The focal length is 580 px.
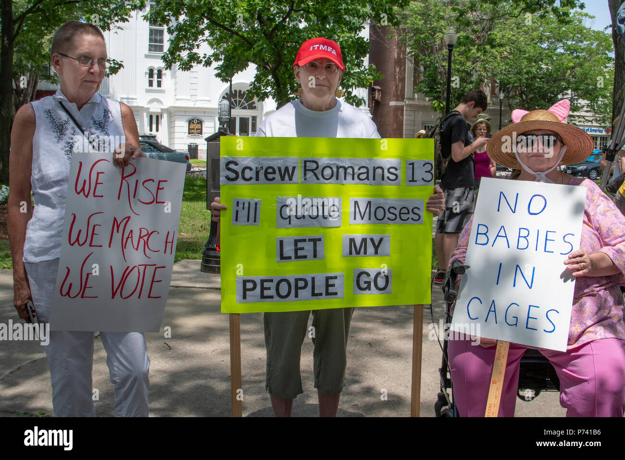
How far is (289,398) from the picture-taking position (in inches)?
116

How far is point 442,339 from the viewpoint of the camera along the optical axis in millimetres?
4945

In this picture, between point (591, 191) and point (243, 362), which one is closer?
point (591, 191)

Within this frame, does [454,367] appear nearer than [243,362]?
Yes

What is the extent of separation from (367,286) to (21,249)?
5.35 ft

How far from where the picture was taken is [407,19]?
33.4m

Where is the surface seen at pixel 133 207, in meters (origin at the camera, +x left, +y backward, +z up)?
(0.84, -2.71, 0.11)

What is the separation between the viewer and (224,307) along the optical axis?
283cm

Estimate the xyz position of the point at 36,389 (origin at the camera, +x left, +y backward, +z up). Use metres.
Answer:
(1.81, -3.79, -1.04)

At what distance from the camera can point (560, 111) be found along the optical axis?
9.86 ft

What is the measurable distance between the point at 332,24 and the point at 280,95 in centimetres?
198

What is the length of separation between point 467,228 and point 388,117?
128ft

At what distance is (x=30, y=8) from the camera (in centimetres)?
1420

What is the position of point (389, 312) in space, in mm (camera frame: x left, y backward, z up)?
(-768, -5777, -821)

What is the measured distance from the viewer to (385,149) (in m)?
2.97

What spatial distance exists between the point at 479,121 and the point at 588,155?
444cm

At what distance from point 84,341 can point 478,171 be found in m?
5.51

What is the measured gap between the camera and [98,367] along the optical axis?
13.7 ft

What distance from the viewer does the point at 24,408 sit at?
350 centimetres

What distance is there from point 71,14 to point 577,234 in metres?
17.5
